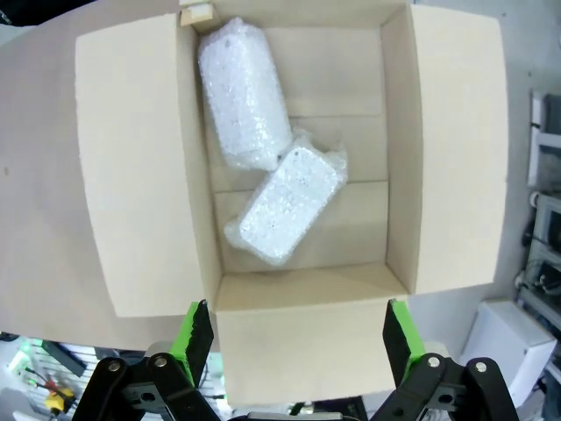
how far apart the surface at (185, 209) and the surface at (506, 253)
(in inches) Use a full sentence.

Going straight from the surface at (185, 209) to the surface at (506, 253) covers 71.4 inches.

How far back from the lens is the surface at (506, 253)? (in inches) Use a full sentence.

Looking through the camera, the surface at (506, 253) is about 58.5 inches away.

Looking at this photo, what's the depth of the surface at (530, 221)? (in inches) Use a full sentence.

The camera sees the surface at (530, 221) at a depth of 56.7 inches.

What's the distance to the surface at (553, 173) from the camera position? (in inches) Use a full sentence.

The distance between the lens and the surface at (553, 173) is 53.1 inches.

Please report the distance between the lens and the surface at (185, 209). (in inches) Use a full sentence.

The picture puts the surface at (185, 209) at a depth of 12.9 inches.

